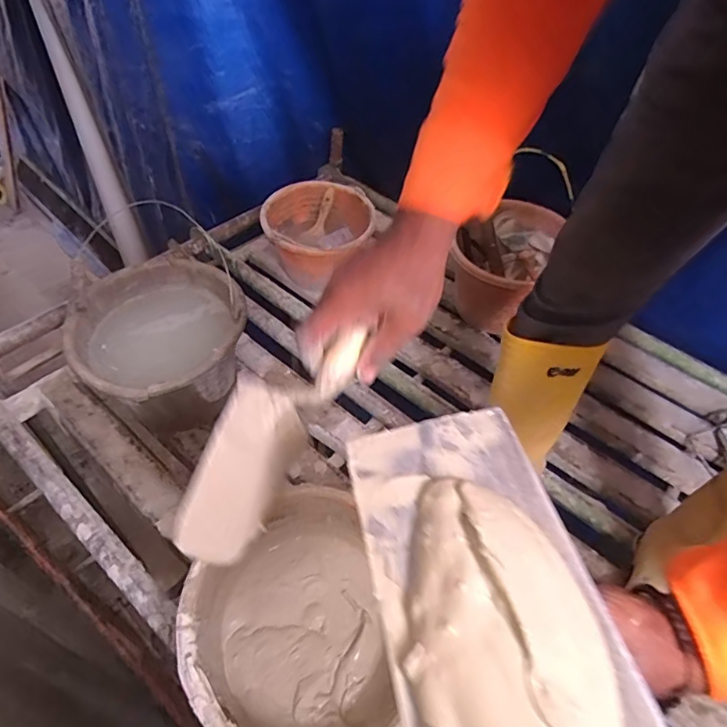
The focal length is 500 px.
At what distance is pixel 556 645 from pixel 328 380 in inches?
9.97

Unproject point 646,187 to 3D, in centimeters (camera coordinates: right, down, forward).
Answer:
(27.4, -17.1, 48.4)

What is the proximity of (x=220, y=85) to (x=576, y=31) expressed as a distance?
4.121 ft

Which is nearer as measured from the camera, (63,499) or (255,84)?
(63,499)

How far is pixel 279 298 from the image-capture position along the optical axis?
3.710ft

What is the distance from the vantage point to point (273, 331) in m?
1.053

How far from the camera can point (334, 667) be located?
575 mm

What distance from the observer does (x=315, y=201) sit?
45.60 inches

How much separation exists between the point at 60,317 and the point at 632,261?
107.6 cm

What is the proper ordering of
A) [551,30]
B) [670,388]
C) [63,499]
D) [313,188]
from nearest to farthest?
[551,30]
[63,499]
[670,388]
[313,188]

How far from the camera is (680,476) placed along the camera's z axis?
0.911 meters

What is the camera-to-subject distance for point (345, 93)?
1.310 metres

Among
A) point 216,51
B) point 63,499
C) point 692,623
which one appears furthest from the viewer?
point 216,51

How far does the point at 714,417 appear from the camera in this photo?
38.71 inches

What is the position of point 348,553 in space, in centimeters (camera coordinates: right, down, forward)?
(-2.0, 24.9, 65.6)

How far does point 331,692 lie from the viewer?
55.7 centimetres

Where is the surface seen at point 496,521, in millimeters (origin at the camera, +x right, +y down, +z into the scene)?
(64, 76, 241)

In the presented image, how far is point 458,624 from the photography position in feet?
0.694

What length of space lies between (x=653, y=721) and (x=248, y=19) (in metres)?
1.520

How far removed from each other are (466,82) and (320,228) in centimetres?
79.0

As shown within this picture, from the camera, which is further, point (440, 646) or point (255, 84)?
point (255, 84)

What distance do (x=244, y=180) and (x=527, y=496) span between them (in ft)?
4.799

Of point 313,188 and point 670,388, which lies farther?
point 313,188
